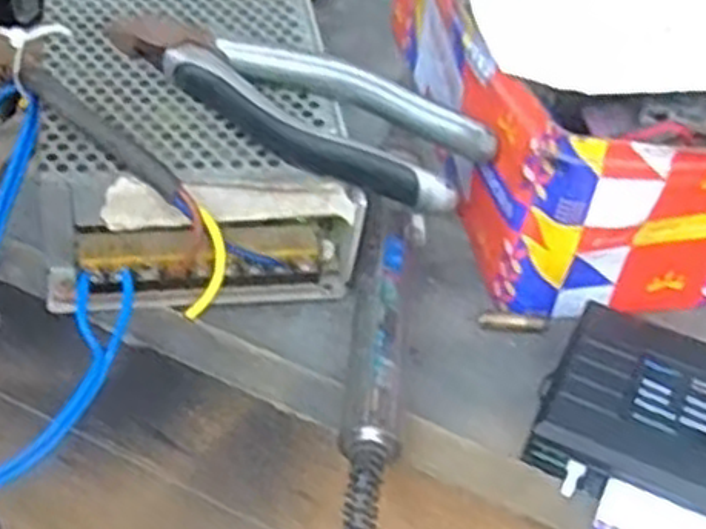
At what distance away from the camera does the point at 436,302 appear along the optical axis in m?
0.376

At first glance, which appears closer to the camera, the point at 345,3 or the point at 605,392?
the point at 605,392

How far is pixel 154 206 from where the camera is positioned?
0.337m

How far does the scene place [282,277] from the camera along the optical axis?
0.359 metres

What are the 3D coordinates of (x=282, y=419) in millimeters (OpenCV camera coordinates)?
(-25, 54, 336)

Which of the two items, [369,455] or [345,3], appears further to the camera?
[345,3]

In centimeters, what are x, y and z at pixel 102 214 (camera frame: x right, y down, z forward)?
(-8.7, -1.7, 33.4)

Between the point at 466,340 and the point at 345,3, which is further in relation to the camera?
the point at 345,3

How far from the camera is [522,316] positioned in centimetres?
36.9

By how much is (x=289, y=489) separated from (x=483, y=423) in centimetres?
8.0

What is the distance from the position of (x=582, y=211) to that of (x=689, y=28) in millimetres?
100

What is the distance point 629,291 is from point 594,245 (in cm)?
3.6

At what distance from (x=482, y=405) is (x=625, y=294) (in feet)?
0.243

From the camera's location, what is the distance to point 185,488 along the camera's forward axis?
1.340 feet

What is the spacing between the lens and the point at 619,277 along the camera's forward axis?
0.363 meters

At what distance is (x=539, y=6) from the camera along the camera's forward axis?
375 millimetres

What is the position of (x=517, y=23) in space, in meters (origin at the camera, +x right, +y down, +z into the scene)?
(0.060, -0.088, 0.362)

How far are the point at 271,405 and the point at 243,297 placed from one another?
1.82 inches

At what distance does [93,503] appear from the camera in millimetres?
476

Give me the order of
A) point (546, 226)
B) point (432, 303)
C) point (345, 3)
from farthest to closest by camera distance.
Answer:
1. point (345, 3)
2. point (432, 303)
3. point (546, 226)

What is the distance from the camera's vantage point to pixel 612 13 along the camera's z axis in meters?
0.381

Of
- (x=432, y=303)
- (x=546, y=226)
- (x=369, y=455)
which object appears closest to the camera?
(x=369, y=455)

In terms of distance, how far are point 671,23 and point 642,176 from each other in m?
0.090
